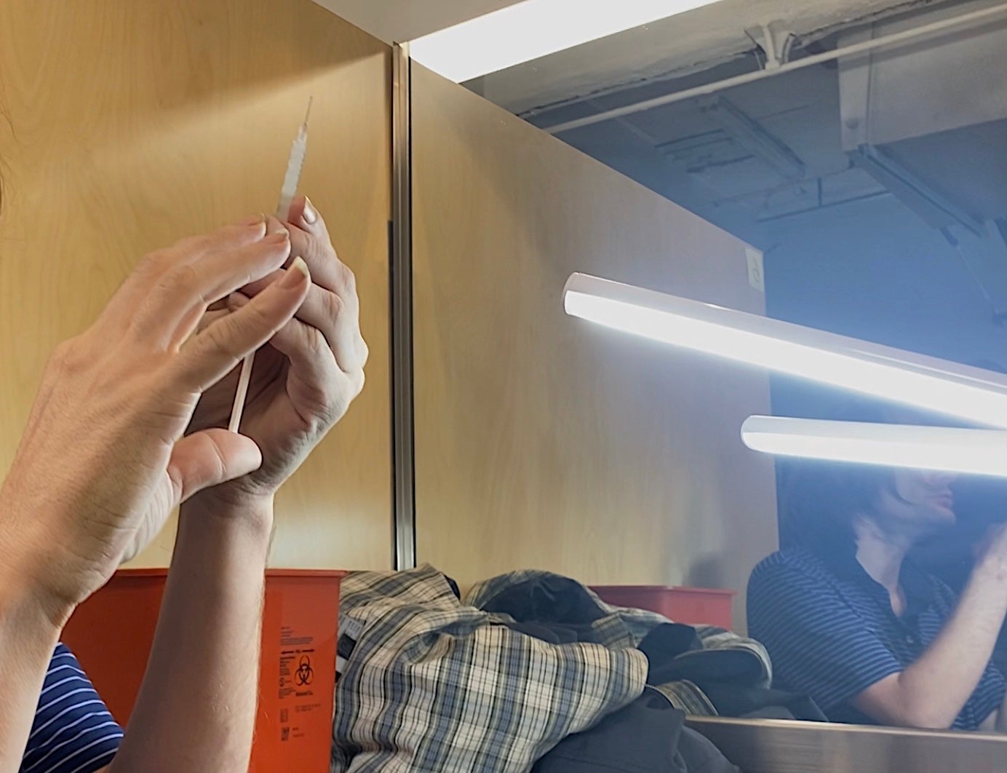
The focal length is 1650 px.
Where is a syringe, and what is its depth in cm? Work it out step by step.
Position in the image: (282, 215)
Edges: (231, 430), (312, 97)
Size in the image = sqrt((312 - 231)**2 + (430 - 97)**2) = 343 px
Physical size ~ 20.0 cm
Distance = focal length * physical size / size in the image = 1650 * 20.0 / 343 = 96.2 cm
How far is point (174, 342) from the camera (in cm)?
82.4
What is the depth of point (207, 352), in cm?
81.1
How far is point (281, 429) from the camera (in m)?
1.01
